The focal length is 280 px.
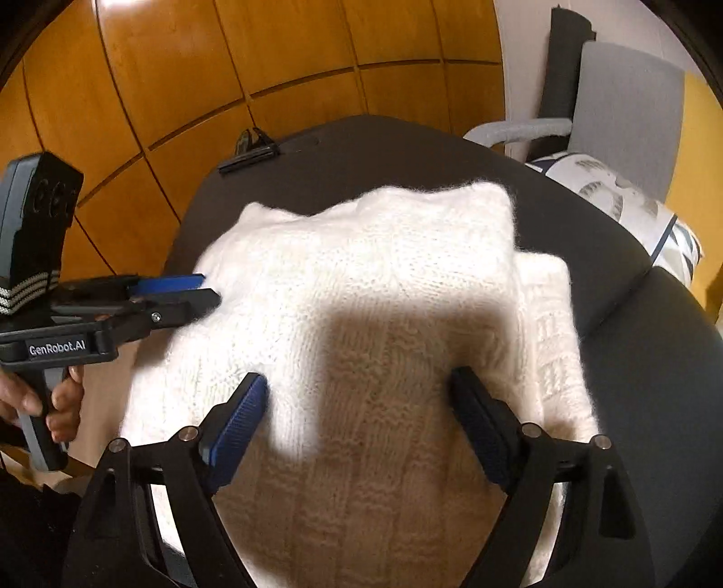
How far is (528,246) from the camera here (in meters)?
0.220

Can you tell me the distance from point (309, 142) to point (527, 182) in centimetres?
51.3

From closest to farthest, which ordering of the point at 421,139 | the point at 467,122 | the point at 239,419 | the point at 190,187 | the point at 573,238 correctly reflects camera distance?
the point at 239,419 → the point at 573,238 → the point at 421,139 → the point at 190,187 → the point at 467,122

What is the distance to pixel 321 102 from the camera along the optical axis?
2.571 ft

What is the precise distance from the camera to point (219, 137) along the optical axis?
0.736 metres

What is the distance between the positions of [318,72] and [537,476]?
3.502 ft

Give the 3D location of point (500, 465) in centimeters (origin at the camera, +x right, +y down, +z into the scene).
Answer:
(4.4, 5.0, 6.6)

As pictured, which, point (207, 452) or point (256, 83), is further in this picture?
point (256, 83)

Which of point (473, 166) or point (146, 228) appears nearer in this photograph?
point (473, 166)

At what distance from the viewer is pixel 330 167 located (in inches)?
17.03

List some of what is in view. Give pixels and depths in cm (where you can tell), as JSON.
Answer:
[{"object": "wooden panel wall", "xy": [181, 68]}, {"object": "black clip", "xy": [251, 152], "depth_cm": 56.6}]

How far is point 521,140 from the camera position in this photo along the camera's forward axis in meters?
0.517

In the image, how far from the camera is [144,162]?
0.656 meters

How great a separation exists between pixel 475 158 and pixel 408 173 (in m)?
0.115

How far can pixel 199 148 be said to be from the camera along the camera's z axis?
72.9 centimetres

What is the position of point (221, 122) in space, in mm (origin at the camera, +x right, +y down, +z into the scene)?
(-457, -596, 705)

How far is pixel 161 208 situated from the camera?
2.622ft

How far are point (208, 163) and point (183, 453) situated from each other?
100.4 centimetres
